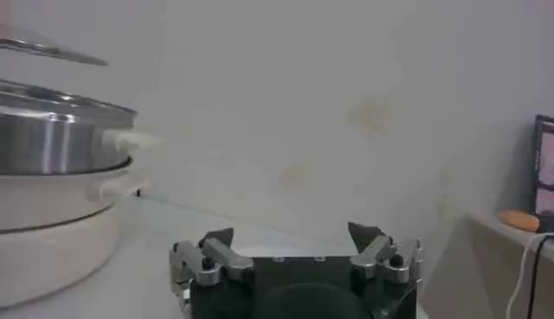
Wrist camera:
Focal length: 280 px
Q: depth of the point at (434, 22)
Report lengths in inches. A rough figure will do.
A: Roughly 24 inches.
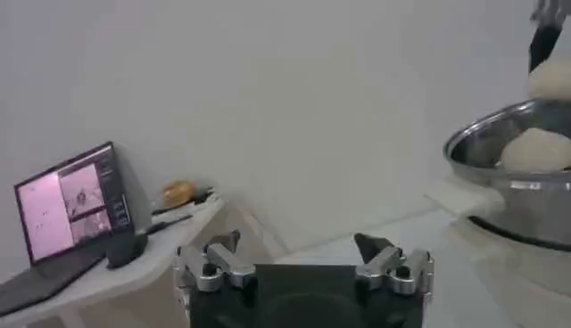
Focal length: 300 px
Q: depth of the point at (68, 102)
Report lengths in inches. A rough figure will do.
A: Roughly 32 inches.
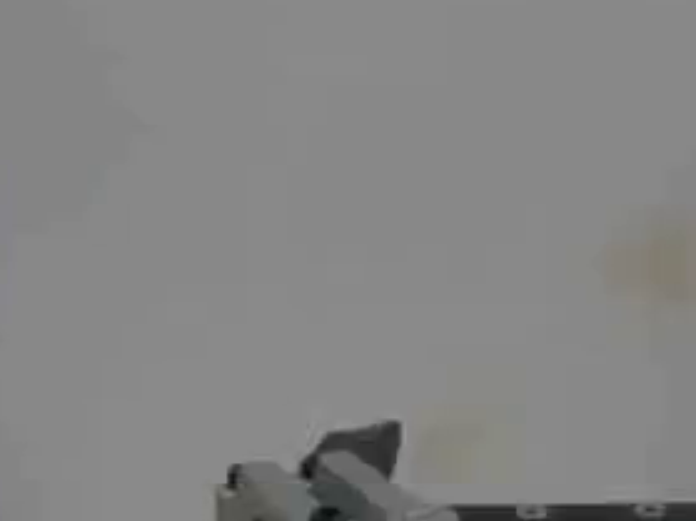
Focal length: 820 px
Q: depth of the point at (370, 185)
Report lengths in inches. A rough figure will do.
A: Roughly 26 inches.
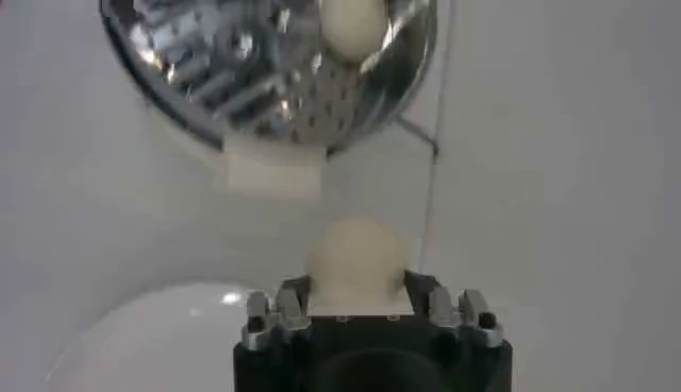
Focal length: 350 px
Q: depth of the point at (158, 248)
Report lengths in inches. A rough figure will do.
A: Roughly 16 inches.
